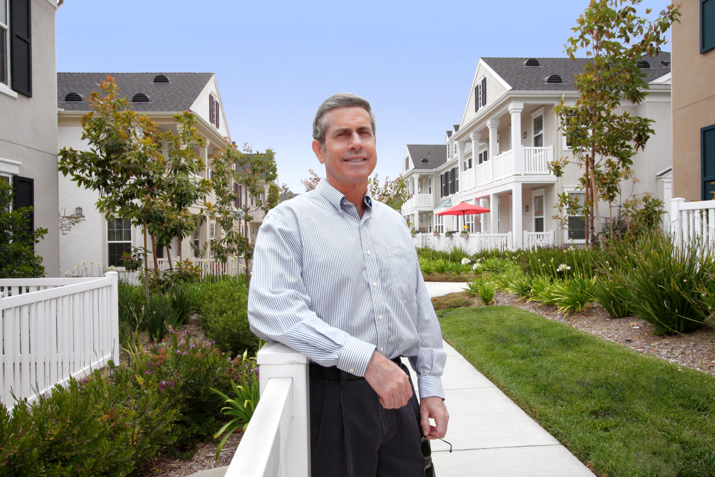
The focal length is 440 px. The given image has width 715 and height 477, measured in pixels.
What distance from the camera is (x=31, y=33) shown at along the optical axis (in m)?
7.47

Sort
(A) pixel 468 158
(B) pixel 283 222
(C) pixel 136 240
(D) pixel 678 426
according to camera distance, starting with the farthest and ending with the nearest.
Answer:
(A) pixel 468 158
(C) pixel 136 240
(D) pixel 678 426
(B) pixel 283 222

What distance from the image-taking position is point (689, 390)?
3533 millimetres

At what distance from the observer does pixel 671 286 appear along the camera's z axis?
16.0ft

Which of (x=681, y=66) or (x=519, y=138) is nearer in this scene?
(x=681, y=66)

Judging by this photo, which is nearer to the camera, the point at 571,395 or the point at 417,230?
the point at 571,395

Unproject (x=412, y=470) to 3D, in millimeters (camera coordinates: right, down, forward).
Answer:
(201, 846, 1597)

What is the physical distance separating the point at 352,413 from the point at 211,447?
7.14 feet

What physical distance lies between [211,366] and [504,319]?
475cm

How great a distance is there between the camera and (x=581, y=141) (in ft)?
30.4

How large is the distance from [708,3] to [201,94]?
54.4ft

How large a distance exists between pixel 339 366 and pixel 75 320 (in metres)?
4.04

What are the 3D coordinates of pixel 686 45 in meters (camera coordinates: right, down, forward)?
(7.10, -4.16, 9.41)

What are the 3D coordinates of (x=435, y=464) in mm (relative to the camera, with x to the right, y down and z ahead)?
(534, 1545, 2984)

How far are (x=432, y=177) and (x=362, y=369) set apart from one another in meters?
34.5

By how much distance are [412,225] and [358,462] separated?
113 ft

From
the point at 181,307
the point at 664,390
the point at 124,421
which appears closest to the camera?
the point at 124,421

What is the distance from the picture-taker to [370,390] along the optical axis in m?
1.49

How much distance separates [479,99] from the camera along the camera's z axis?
2000 cm

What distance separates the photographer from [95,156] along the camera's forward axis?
6.65 m

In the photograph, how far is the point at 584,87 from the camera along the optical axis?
9242mm

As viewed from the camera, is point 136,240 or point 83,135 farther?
point 136,240

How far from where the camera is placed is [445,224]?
29625 mm
